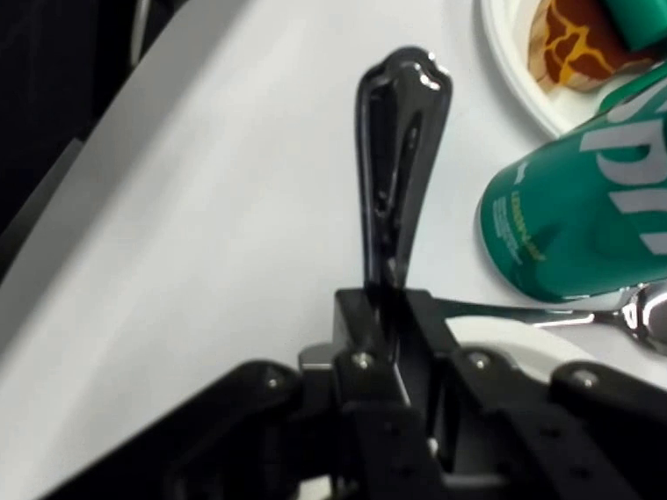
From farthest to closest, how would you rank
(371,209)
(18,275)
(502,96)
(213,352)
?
(502,96) > (213,352) > (18,275) > (371,209)

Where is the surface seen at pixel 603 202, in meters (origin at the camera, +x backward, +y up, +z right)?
(-0.235, 0.016, 0.092)

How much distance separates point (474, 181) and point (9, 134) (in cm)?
92.2

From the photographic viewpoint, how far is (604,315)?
31.0 centimetres

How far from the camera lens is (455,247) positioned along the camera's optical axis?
293mm

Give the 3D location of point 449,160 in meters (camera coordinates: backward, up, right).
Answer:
(-0.305, 0.041, 0.052)

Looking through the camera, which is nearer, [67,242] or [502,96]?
[67,242]

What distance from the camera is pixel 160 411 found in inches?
8.92

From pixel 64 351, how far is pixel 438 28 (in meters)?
0.230

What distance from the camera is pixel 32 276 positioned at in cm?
22.1

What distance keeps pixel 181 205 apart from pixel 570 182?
14.6 centimetres

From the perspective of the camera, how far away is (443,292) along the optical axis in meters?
0.284

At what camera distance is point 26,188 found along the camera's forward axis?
983 millimetres

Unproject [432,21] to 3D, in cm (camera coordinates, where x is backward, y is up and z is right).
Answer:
(-32.4, 11.1, 4.7)

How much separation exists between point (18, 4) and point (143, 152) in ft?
3.337

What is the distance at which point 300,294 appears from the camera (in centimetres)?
25.9

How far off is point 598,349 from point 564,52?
144mm

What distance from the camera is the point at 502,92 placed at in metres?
0.327

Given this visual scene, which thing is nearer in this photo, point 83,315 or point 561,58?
point 83,315

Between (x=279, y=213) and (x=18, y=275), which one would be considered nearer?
(x=18, y=275)

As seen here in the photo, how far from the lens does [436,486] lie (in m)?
0.087

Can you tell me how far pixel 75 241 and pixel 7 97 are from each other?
0.934 m

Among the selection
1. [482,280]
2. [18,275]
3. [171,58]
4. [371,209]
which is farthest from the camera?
[482,280]
